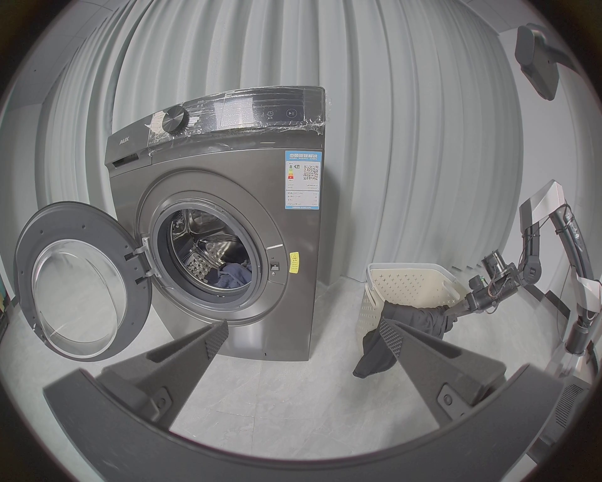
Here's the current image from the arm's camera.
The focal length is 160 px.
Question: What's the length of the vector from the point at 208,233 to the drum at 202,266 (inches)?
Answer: approx 6.1 inches

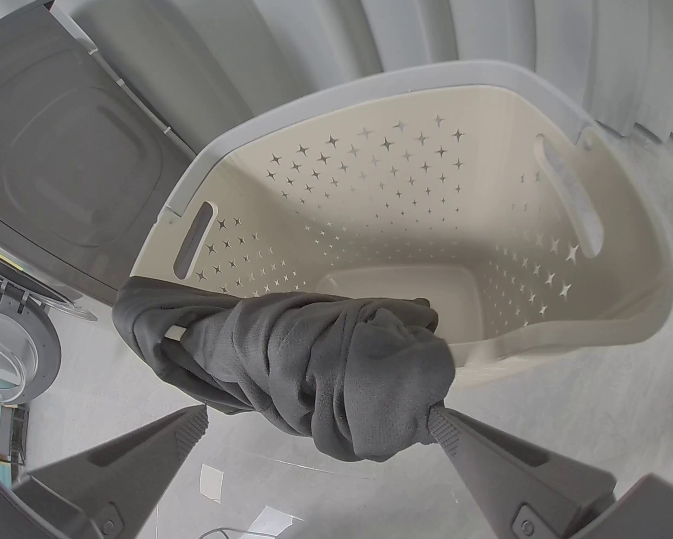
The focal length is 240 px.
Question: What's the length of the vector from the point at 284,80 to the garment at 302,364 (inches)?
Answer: approx 25.8 inches

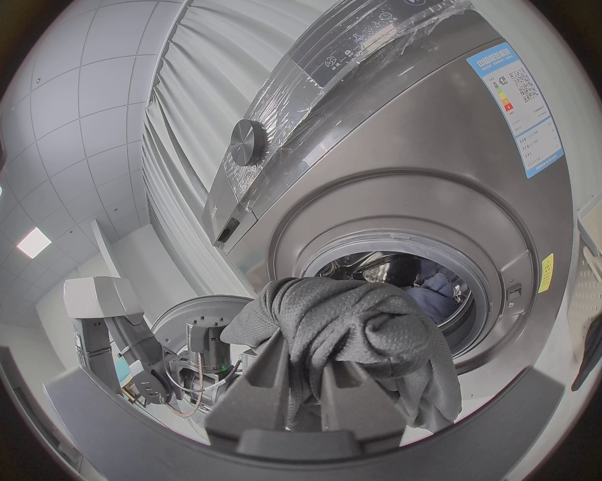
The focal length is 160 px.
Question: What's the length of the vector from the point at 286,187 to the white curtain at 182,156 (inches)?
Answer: approx 58.8 inches

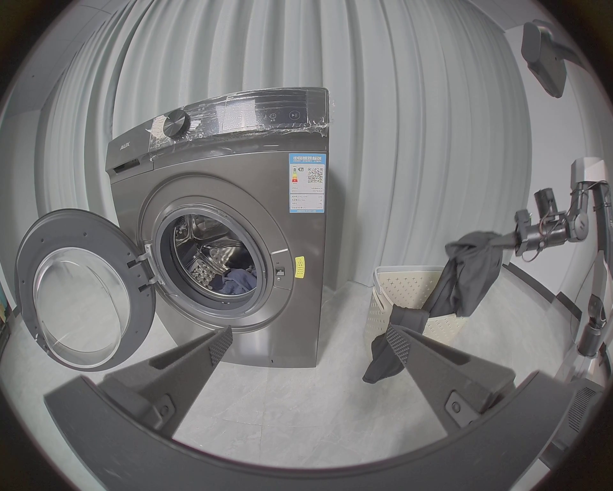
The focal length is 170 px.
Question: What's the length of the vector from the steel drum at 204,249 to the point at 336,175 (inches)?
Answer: approx 28.8 inches

